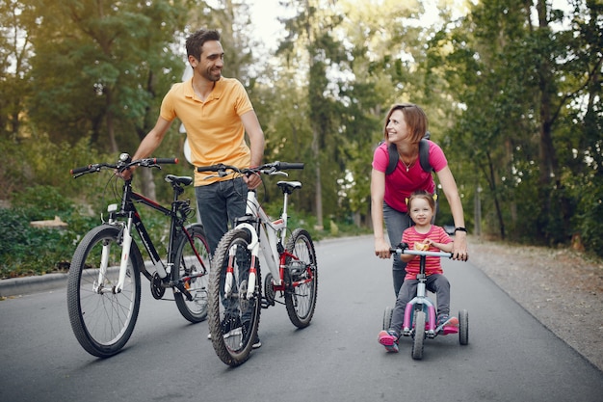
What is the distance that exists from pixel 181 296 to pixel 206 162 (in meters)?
1.35

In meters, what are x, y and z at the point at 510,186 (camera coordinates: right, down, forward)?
(8.87, -0.61, 25.58)

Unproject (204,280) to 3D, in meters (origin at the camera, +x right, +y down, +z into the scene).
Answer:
(-0.92, 0.75, 5.73)

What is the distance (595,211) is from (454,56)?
1312 cm

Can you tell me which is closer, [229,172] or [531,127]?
[229,172]

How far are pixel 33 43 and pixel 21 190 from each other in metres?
15.5

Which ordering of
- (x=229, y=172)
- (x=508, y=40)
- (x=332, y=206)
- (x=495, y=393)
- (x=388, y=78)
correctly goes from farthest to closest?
1. (x=332, y=206)
2. (x=388, y=78)
3. (x=508, y=40)
4. (x=229, y=172)
5. (x=495, y=393)

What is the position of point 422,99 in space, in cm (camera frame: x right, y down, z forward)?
(626, -523, 3111)

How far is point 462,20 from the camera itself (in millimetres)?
26484

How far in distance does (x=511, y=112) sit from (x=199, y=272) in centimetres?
1920

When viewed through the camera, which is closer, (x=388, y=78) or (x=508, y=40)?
(x=508, y=40)

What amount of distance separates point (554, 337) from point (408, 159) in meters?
1.98

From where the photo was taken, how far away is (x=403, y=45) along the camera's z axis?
34.6 meters

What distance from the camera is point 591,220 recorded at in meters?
14.0

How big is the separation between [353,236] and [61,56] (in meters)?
18.7

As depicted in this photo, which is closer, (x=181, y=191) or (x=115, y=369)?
(x=115, y=369)

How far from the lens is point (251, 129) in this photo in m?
4.71

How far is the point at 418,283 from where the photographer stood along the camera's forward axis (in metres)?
4.62

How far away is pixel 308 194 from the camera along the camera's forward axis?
4134 centimetres

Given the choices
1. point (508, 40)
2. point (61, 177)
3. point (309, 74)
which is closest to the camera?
point (61, 177)

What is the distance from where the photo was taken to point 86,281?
4.18 meters

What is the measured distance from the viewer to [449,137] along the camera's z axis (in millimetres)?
26547

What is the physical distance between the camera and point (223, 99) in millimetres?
4781
